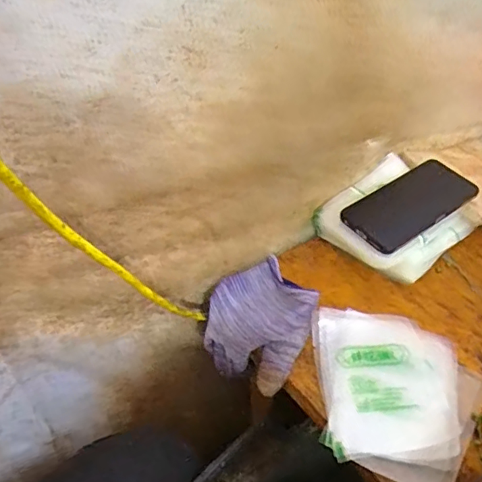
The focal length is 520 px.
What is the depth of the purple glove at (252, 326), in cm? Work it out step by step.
Endpoints: (277, 259), (220, 372)
Actual size ~ 12.6 cm
Size in the image = sqrt((277 - 220)**2 + (372 - 259)**2) = 127 px
Depth = focal length * actual size / size in the image = 520 * 12.6 / 127 = 51.6 cm
